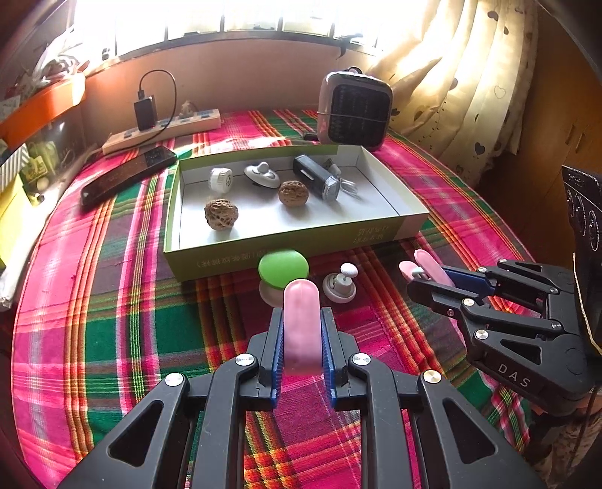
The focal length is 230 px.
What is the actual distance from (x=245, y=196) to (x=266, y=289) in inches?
4.67

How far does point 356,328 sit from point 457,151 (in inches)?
35.42

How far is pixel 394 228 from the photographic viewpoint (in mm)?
204

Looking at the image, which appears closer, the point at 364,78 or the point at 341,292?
the point at 341,292

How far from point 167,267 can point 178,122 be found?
0.346 meters

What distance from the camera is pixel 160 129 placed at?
1.083 feet

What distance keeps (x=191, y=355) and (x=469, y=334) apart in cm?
16.8

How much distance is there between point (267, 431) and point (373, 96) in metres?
0.405

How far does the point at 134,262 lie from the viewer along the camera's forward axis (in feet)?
0.567

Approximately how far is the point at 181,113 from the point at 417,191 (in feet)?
1.512

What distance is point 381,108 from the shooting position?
29.2cm

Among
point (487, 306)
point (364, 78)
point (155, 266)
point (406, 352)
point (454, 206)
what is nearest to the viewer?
point (487, 306)

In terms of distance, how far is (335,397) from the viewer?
0.065 metres

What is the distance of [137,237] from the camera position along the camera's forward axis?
191mm

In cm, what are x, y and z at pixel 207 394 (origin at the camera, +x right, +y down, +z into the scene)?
(-3.0, 4.5, 6.0)

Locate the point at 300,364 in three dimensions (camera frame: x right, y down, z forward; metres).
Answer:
(0.000, 0.049, 0.095)

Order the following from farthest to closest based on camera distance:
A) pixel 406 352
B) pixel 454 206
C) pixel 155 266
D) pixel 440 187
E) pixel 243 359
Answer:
pixel 440 187 → pixel 454 206 → pixel 155 266 → pixel 406 352 → pixel 243 359

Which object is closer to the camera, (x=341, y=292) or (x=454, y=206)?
(x=341, y=292)

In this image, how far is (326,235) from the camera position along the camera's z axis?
0.179m

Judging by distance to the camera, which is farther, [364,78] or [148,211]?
[364,78]

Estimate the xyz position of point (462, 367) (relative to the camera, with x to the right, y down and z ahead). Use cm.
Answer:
(13.4, 9.3, 14.1)

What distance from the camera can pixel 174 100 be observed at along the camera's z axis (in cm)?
41.0

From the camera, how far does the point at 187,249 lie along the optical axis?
0.143 m
